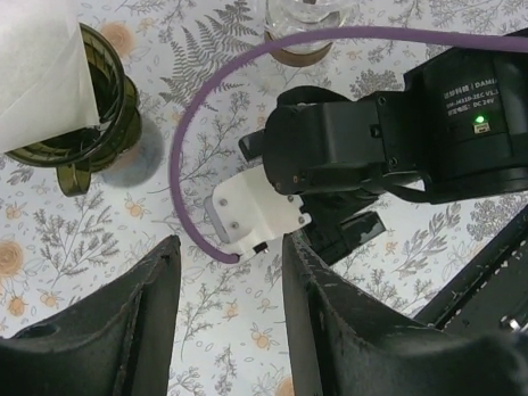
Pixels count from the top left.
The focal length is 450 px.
Could you work out how far sideways the hand needs to shift to line up with the white paper coffee filter? In mm, please.

left 136 millimeters

How far does the hand need to go straight ahead to be even with the white paper coffee filter? In mm, please.

approx. 173 millimeters

distance gripper fingertips→the olive-green dripper? In mm, please.

approx. 196 millimeters

